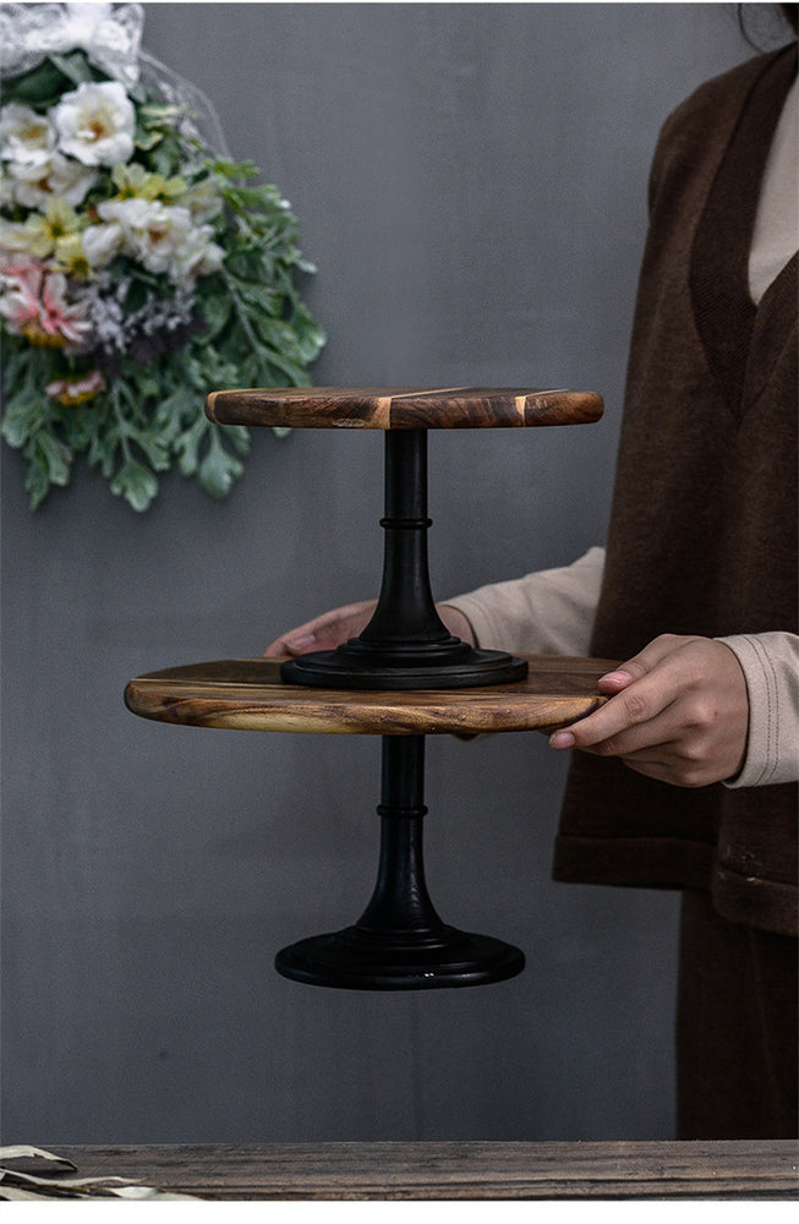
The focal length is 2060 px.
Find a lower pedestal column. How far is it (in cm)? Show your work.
Pixel: (400, 910)
Opposite edges: (398, 988), (405, 736)
Span in pixels = √((405 - 398)² + (988 - 736)²) = 252 px
Real span ≈ 15.9 cm
Distance = focal length × real span / span in pixels = 2060 × 15.9 / 252 = 130.0 cm
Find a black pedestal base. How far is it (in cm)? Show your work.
Pixel: (400, 961)
Opposite edges: (275, 961), (523, 959)
Span in pixels = √((523 - 275)² + (961 - 959)²) = 248 px
Real span ≈ 15.3 cm
Distance = focal length × real span / span in pixels = 2060 × 15.3 / 248 = 127.1 cm
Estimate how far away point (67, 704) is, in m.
1.96
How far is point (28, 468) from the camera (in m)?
1.94
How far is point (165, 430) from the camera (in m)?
1.90
